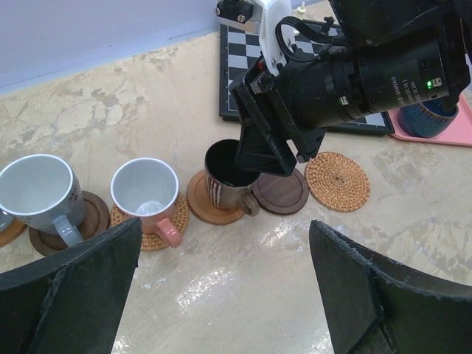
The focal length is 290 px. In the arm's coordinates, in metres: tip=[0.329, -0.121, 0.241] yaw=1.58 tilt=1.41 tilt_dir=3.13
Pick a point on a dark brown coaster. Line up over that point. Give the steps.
Dark brown coaster: pixel (48, 243)
Going straight down, the gripper lands at: (206, 302)
Offset right in the image ≈ -0.188 m
Offset up in the image ≈ 0.058 m
Image right, in the arm's axes = (cos(yaw), sin(yaw)) = (cos(1.58), sin(1.58)) = (-0.009, 1.000)
Image up, in the arm's axes = (-sin(yaw), cos(yaw)) = (-1.000, -0.009)
Move = offset right × image right + offset up × image up = -0.188 × (-0.009, 1.000) + 0.058 × (-1.000, -0.009) = (-0.056, -0.189) m
Target = tip + move = (0.329, -0.121) + (-0.056, -0.189) = (0.273, -0.310) m
Distance to move = √((-0.056)² + (-0.189)²) = 0.197 m
Lined up before the move (within 0.02 m)? 0.197 ≥ 0.02, so no
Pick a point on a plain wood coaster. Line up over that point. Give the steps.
Plain wood coaster: pixel (200, 206)
Going straight down, the gripper lands at: (206, 302)
Offset right in the image ≈ -0.014 m
Offset up in the image ≈ 0.120 m
Image right, in the arm's axes = (cos(yaw), sin(yaw)) = (cos(1.58), sin(1.58)) = (-0.009, 1.000)
Image up, in the arm's axes = (-sin(yaw), cos(yaw)) = (-1.000, -0.009)
Move = offset right × image right + offset up × image up = -0.014 × (-0.009, 1.000) + 0.120 × (-1.000, -0.009) = (-0.120, -0.015) m
Target = tip + move = (0.329, -0.121) + (-0.120, -0.015) = (0.209, -0.136) m
Distance to move = √((-0.120)² + (-0.015)²) = 0.121 m
Lined up before the move (within 0.02 m)? 0.121 ≥ 0.02, so no
